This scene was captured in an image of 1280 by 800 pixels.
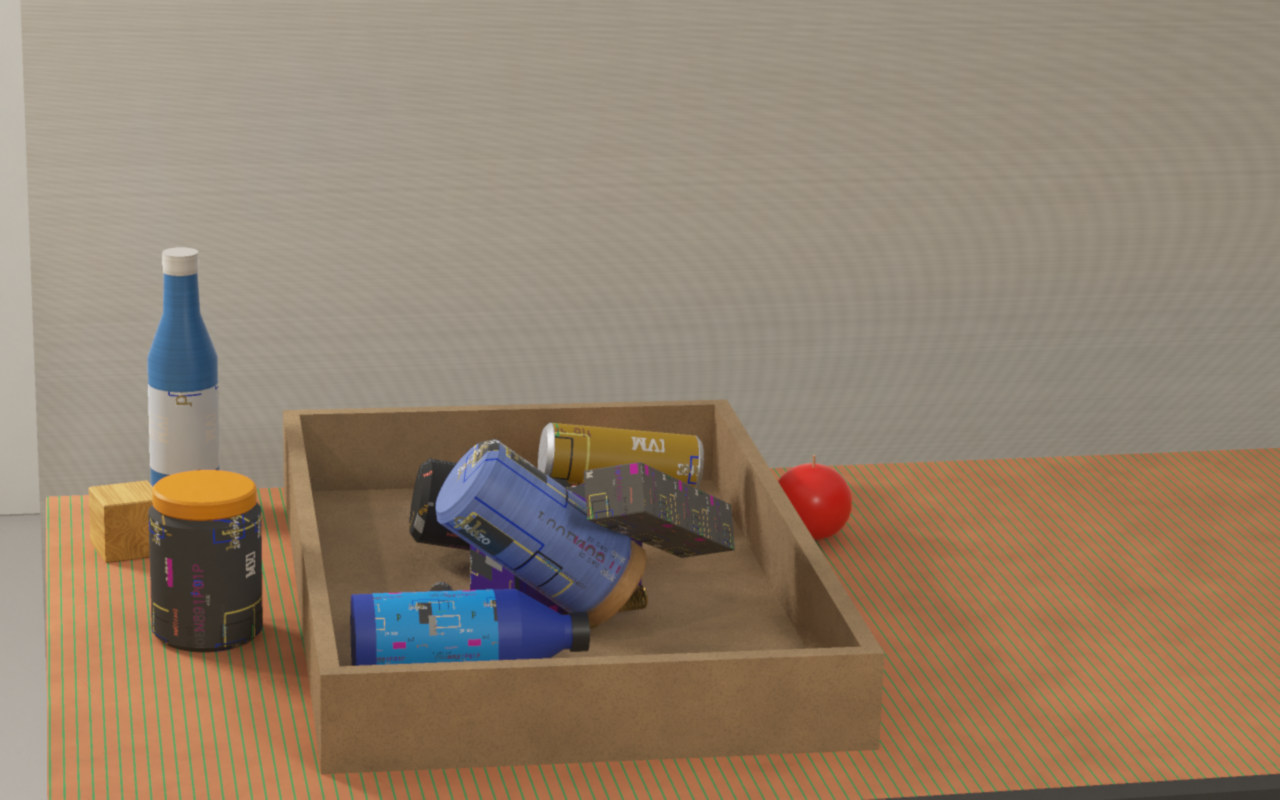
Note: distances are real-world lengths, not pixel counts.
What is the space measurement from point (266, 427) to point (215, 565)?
753mm

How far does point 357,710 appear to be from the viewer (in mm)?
2011

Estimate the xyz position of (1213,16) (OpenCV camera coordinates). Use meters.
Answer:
(0.596, -0.398, 3.008)

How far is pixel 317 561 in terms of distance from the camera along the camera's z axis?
7.243 ft

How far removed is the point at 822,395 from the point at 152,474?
0.82 meters

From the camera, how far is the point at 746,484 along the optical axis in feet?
8.12

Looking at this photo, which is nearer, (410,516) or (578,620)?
(578,620)

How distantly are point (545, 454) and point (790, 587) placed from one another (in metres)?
0.26

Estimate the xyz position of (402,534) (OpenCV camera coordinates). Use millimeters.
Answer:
(-203, 115, 2476)

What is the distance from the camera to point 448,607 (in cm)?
214.5

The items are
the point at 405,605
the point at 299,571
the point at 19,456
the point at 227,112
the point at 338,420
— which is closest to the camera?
the point at 405,605

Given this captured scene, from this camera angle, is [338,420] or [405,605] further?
[338,420]

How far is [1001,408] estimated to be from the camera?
10.157ft

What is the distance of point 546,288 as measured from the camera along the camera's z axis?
9.700ft

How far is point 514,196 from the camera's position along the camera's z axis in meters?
2.92

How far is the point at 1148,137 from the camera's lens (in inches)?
119.48

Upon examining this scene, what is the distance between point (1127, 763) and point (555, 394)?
1.05 metres
